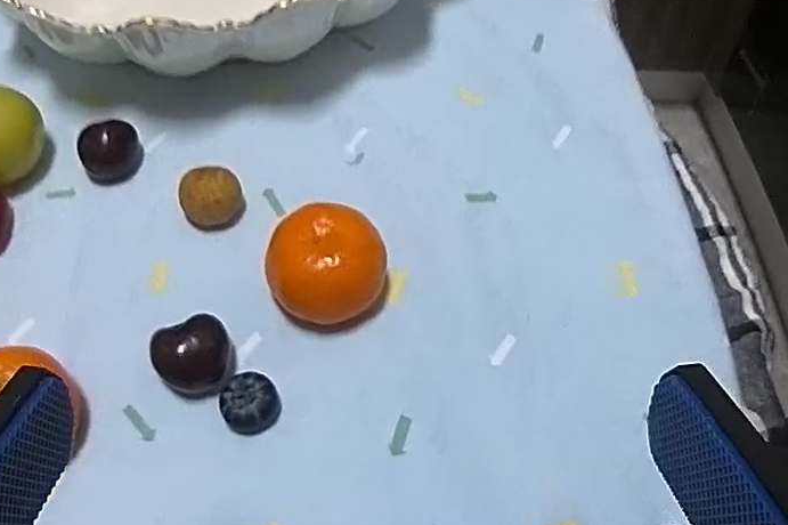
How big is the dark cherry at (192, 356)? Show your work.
True size ≈ 2.7 cm
Edge pixels: (179, 323), (208, 393)
Size in the image = sqrt((208 - 179)^2 + (393 - 323)^2) = 76 px
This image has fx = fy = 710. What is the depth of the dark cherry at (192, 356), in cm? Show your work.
Distance = focal length * true size / size in the image = 710 * 2.7 / 76 = 25.2 cm
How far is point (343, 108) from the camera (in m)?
0.345
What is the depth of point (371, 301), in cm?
26.0
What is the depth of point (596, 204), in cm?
29.9
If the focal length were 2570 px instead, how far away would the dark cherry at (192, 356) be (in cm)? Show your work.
Distance = focal length * true size / size in the image = 2570 * 2.7 / 76 = 91.3 cm
